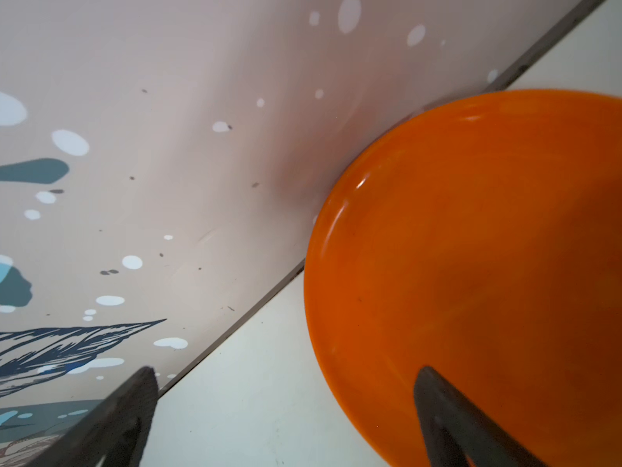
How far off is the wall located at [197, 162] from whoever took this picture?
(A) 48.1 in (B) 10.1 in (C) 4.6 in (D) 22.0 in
C
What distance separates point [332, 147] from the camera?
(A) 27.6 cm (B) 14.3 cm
B
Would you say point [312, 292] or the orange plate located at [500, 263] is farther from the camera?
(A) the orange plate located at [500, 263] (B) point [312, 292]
B
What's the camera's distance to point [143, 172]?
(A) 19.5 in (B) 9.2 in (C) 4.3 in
C
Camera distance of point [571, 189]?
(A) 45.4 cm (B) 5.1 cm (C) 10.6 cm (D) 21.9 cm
C
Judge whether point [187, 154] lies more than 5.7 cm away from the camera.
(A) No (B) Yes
B
